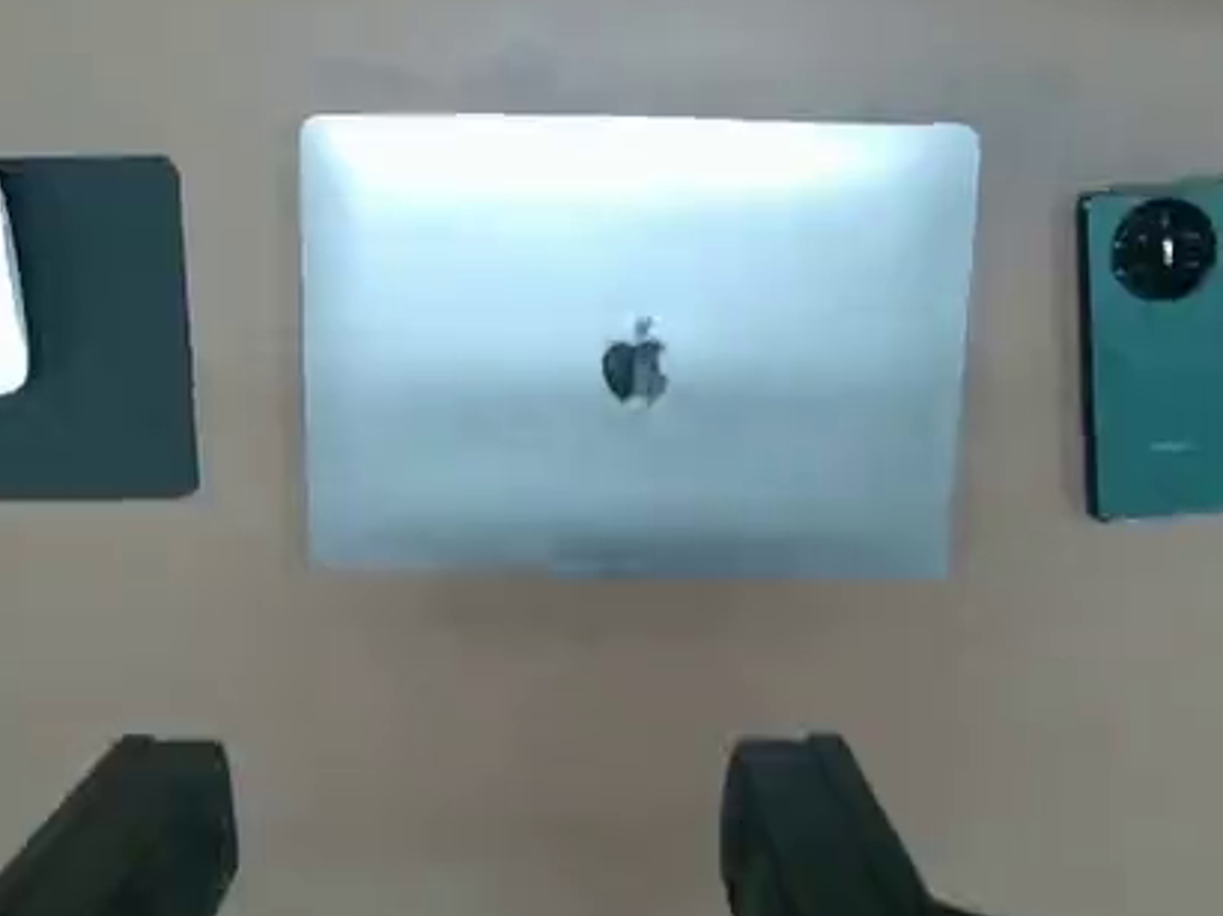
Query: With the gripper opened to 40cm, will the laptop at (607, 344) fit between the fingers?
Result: Yes
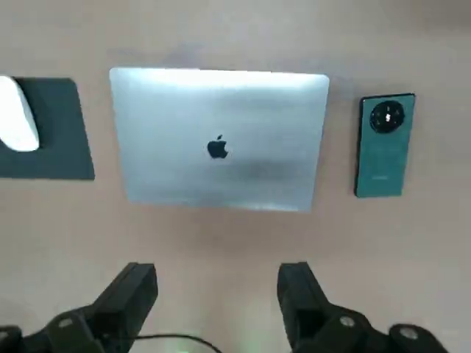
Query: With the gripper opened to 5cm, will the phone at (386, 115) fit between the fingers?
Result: No
